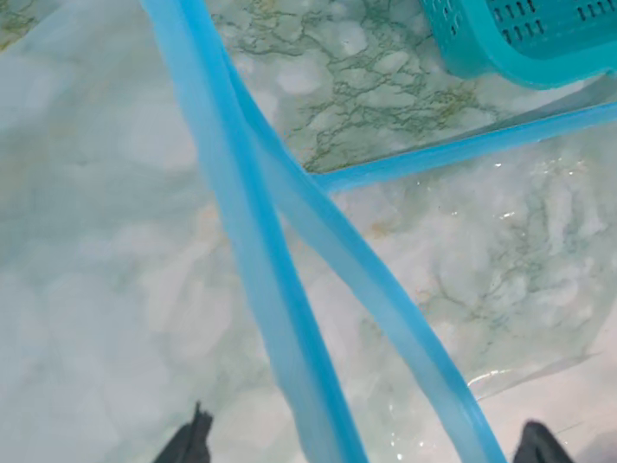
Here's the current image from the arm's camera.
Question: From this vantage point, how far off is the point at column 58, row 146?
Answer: 31 centimeters or so.

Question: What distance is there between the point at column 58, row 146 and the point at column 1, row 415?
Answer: My estimate is 12 centimeters.

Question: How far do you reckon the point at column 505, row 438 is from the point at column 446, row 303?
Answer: ~8 centimeters

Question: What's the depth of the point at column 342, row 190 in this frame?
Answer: Depth: 34 centimeters.

